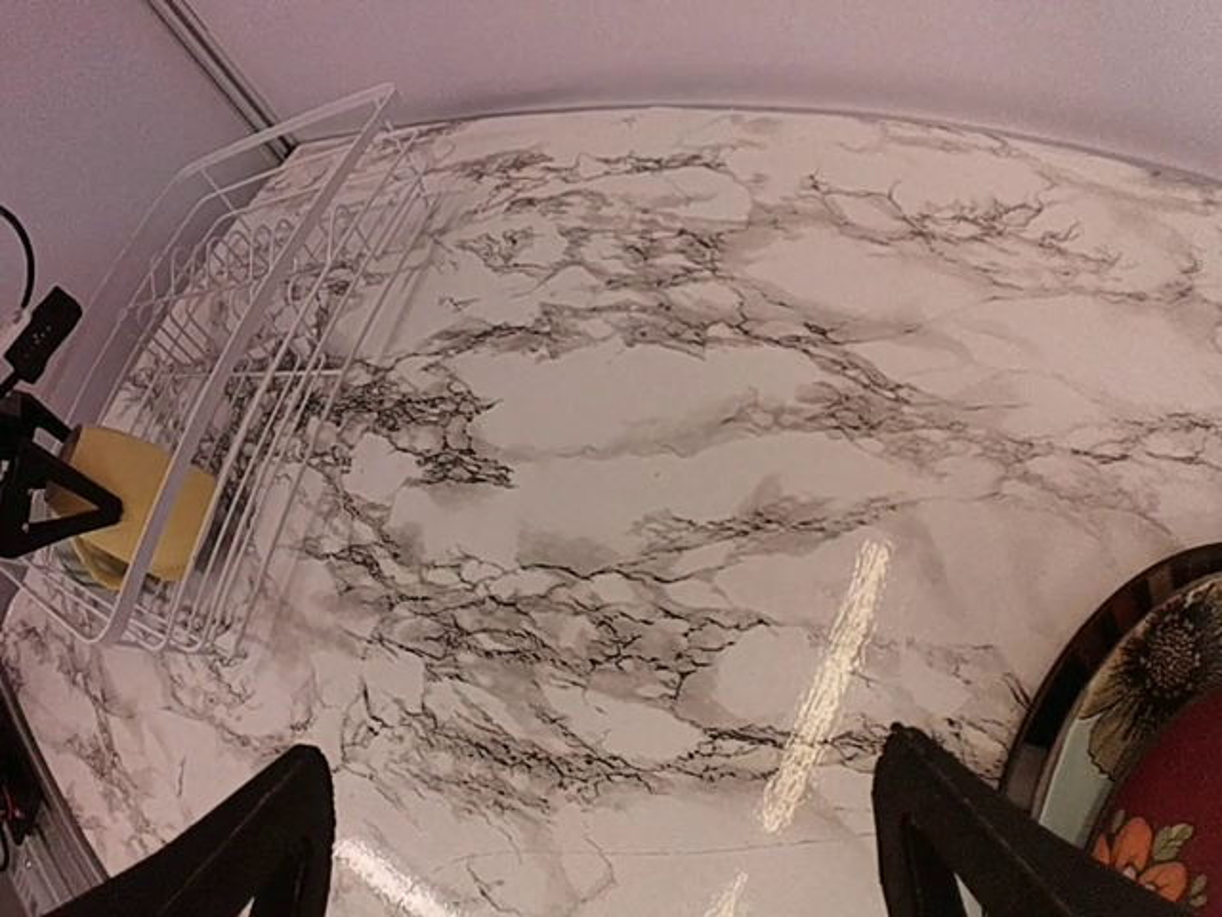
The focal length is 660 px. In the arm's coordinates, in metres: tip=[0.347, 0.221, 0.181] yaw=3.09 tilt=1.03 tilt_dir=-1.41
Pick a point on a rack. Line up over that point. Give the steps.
Rack: at (222, 363)
Going straight down, the gripper lands at: (745, 791)
Gap right in the image: about -0.230 m
Gap up in the image: about 0.196 m
Image right, in the arm's axes = (cos(yaw), sin(yaw)) = (cos(3.09), sin(3.09)) = (-0.999, 0.052)
Image up, in the arm's axes = (-sin(yaw), cos(yaw)) = (-0.052, -0.999)
Move = gap right * image right + gap up * image up = -0.230 * (-0.999, 0.052) + 0.196 * (-0.052, -0.999) = (0.220, -0.208) m
New position = tip + move = (0.347, 0.221) + (0.220, -0.208) = (0.567, 0.013) m
Length of the move = sqrt(0.220^2 + (-0.208)^2) = 0.303 m
Lined up before moving (within 0.02 m)? 0.303 >= 0.02, so no
